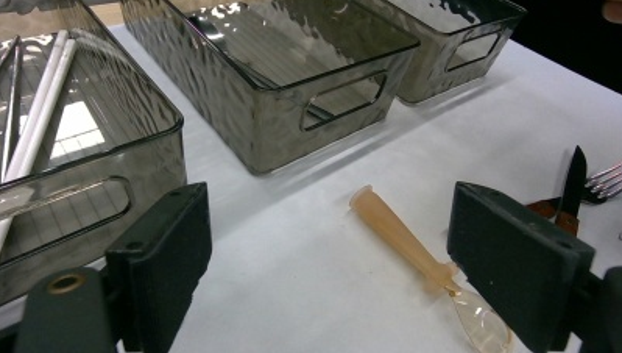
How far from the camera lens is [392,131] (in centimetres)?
31.1

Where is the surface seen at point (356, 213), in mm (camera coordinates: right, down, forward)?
(32, 26, 242)

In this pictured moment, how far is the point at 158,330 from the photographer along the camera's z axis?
2.59 inches

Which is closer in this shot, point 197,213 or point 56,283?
point 56,283

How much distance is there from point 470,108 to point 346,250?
9.18 inches

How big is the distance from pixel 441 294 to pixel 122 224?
0.631ft

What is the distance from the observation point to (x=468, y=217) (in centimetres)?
8.9

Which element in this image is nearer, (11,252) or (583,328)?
(583,328)

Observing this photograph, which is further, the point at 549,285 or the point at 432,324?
the point at 432,324

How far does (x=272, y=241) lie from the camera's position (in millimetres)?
216

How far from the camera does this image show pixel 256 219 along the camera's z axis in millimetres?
225

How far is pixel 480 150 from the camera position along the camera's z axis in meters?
0.315

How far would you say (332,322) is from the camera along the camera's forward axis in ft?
0.619

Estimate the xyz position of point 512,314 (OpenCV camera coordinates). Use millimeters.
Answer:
(46, 31, 77)

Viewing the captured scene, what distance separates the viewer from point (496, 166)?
30.4 centimetres

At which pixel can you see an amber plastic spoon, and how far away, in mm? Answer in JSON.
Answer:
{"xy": [418, 256], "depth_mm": 211}

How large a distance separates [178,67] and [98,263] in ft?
0.552

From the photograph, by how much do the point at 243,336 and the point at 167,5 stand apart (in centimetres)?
23.0
